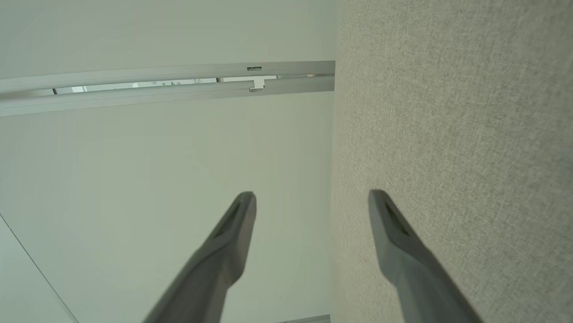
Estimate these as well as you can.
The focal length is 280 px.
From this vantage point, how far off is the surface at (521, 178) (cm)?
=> 12.2
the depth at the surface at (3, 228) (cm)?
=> 69.8
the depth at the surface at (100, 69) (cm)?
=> 58.0
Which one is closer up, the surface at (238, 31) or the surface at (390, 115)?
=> surface at (390, 115)
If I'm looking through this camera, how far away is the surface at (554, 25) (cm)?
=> 10.5
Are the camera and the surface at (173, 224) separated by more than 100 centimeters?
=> no
